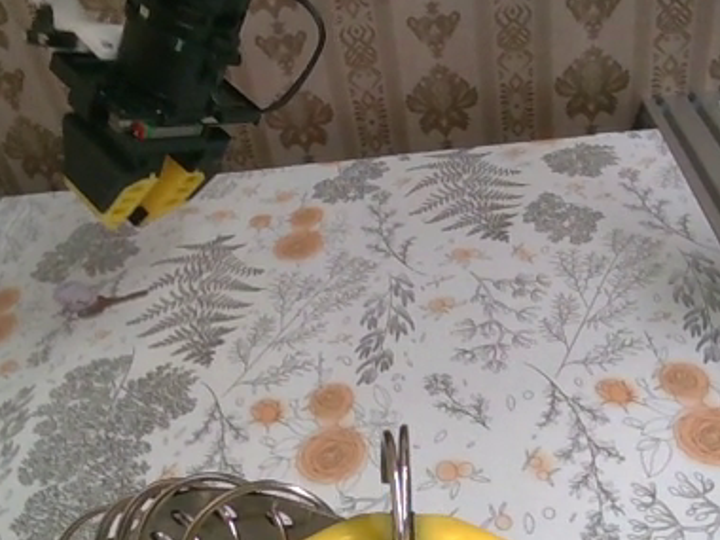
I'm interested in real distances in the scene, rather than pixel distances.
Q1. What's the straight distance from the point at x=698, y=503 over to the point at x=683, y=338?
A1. 12 centimeters.

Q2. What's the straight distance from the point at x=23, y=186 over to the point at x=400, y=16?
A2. 45 centimeters.

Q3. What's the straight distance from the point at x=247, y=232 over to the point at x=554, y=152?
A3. 27 centimeters.

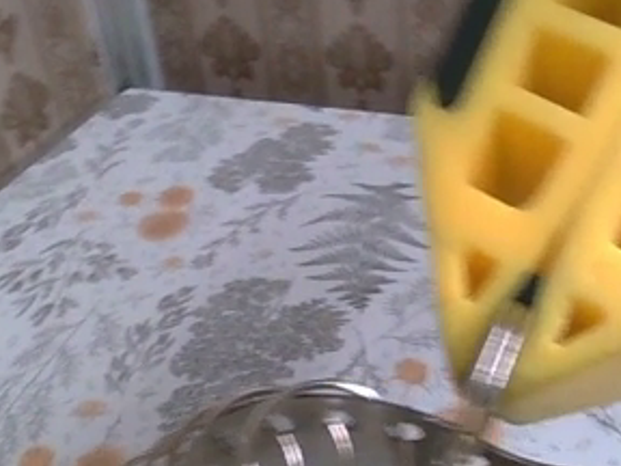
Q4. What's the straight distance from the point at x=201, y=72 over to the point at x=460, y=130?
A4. 82 centimeters.

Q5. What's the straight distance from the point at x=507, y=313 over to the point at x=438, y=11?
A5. 69 centimeters.

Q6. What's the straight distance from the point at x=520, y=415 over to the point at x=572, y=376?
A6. 1 centimeter.

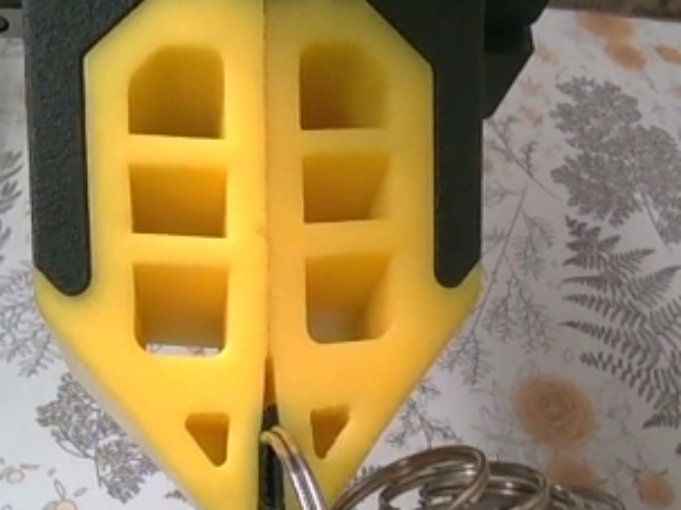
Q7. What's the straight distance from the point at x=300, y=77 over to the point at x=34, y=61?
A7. 3 centimeters.

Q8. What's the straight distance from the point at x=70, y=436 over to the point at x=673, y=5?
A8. 64 centimeters.

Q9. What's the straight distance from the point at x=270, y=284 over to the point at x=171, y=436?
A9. 2 centimeters.

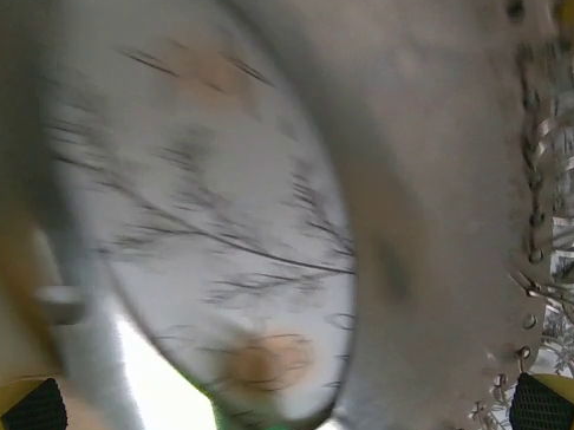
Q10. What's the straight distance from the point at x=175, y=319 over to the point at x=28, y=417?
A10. 3 centimeters.

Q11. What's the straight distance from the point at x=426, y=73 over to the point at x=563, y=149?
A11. 4 centimeters.

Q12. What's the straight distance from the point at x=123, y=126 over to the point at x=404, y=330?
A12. 8 centimeters.

